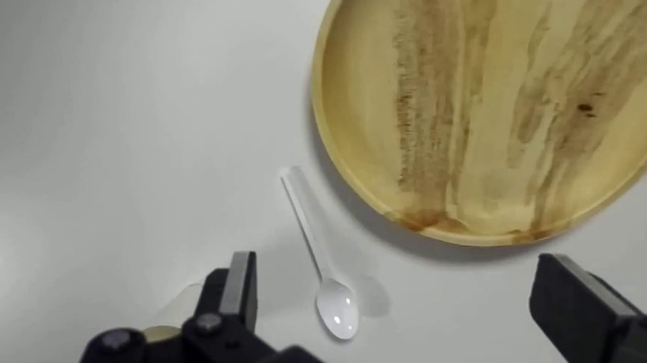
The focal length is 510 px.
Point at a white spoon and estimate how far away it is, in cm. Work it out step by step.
Position in the image: (337, 306)
Endpoints: (299, 167), (346, 338)
Apparent size = √((346 − 299)² + (338 − 167)²) = 177 px
True size ≈ 16.8 cm
Distance from the camera = focal length × true size / apparent size = 510 × 16.8 / 177 = 48.4 cm
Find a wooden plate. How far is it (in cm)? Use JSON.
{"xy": [505, 61], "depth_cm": 37.6}
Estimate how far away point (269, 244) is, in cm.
47.8
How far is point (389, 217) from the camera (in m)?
0.417
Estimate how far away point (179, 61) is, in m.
0.437
